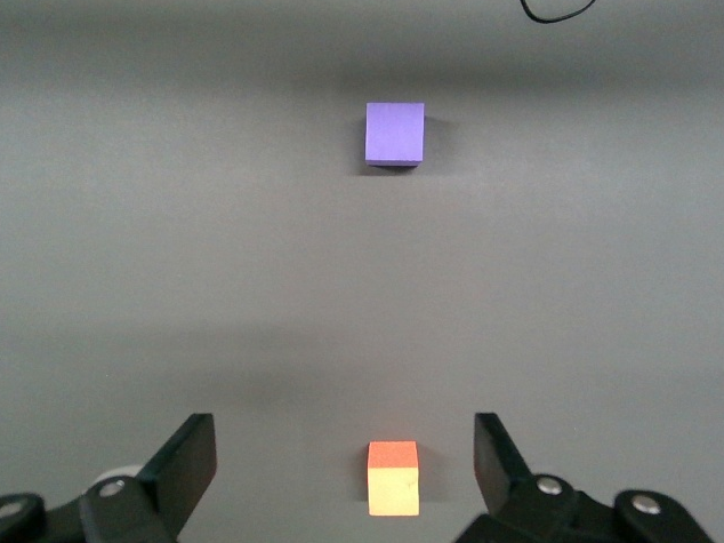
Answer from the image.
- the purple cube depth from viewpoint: 47.5cm.
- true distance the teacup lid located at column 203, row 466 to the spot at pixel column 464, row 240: Not in the image.
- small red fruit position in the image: No small red fruit in this image.
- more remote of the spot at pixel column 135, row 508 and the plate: Not in frame.
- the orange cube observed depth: 52.5cm.
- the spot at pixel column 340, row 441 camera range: 58.5cm.
